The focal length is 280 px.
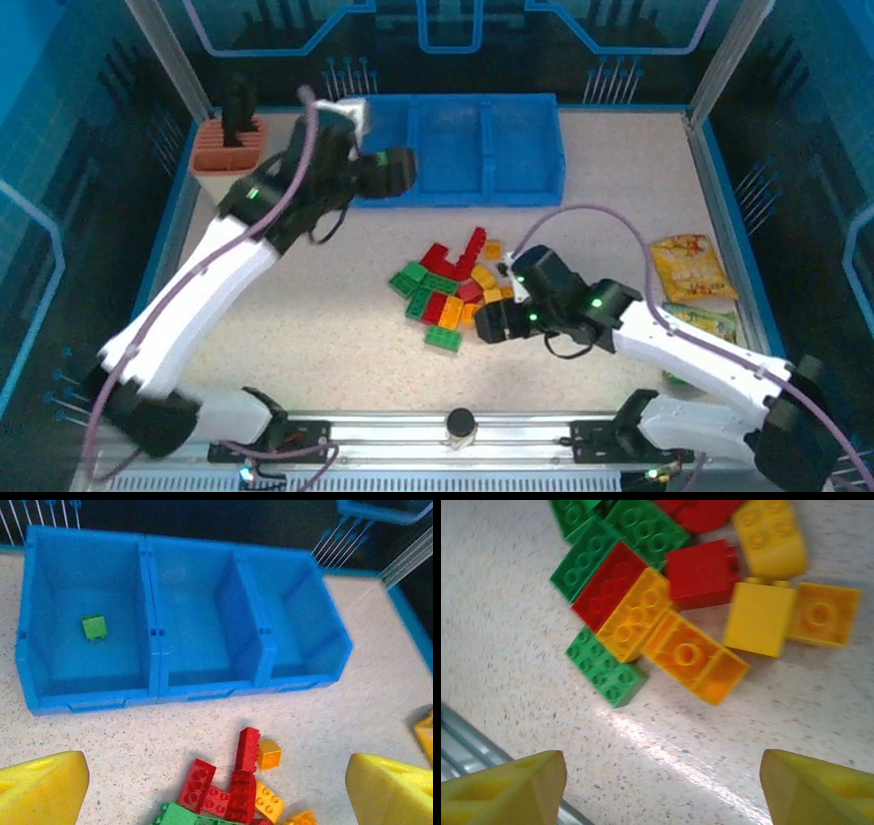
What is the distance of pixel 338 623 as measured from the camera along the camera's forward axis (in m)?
0.457

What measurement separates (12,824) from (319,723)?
1.622 ft

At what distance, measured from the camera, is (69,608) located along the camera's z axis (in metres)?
0.446

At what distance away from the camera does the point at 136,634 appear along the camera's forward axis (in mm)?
460

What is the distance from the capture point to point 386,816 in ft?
0.239

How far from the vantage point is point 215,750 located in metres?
0.419

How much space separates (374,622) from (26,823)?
745 mm

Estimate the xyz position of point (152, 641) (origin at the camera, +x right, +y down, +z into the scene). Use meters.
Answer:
(-0.078, -0.025, 0.341)

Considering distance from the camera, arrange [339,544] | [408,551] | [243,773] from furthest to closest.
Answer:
[408,551]
[339,544]
[243,773]

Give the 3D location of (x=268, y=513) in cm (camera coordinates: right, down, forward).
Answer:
(9.9, -28.8, 54.5)

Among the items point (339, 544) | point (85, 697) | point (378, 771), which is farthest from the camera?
point (339, 544)

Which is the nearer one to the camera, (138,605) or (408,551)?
(138,605)

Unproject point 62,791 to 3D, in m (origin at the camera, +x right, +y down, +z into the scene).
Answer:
(-0.044, 0.037, 0.079)

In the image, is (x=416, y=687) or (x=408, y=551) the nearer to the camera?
(x=416, y=687)

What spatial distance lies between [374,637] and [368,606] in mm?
92

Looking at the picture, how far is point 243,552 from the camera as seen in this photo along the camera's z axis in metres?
0.469

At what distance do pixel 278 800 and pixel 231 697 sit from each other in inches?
6.54

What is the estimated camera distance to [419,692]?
60.6 cm

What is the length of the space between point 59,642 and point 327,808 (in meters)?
0.477

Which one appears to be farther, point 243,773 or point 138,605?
point 138,605

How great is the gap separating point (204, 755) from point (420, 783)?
36.3 cm

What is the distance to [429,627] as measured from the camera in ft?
2.344

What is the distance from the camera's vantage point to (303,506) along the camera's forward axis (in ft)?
1.795
